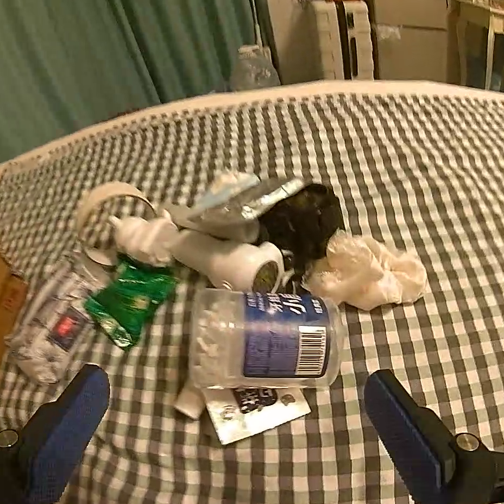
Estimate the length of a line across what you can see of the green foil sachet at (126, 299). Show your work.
Actual size ≈ 7.2 cm
Edges: (103, 333), (150, 265)
Apparent size = √((150 − 103)² + (333 − 265)²) = 83 px
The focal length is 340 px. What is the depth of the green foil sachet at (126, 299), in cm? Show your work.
Distance = focal length × actual size ÷ apparent size = 340 × 7.2 ÷ 83 = 29.5 cm
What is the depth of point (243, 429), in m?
0.198
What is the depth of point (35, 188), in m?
0.486
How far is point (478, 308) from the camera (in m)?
0.213
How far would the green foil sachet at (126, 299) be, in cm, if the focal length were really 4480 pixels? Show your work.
Distance = focal length × actual size ÷ apparent size = 4480 × 7.2 ÷ 83 = 388.6 cm
